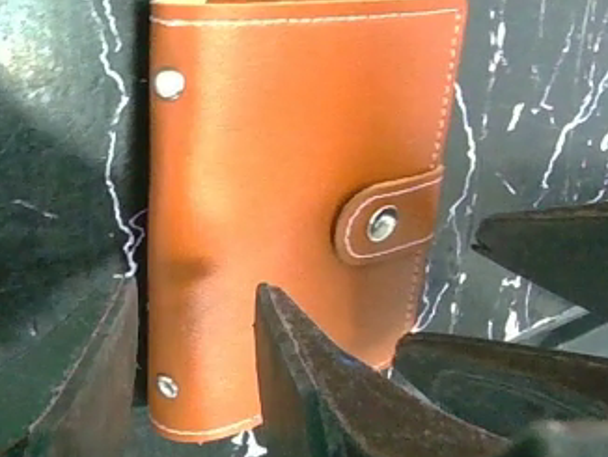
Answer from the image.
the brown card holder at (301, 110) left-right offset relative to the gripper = right 0.023m
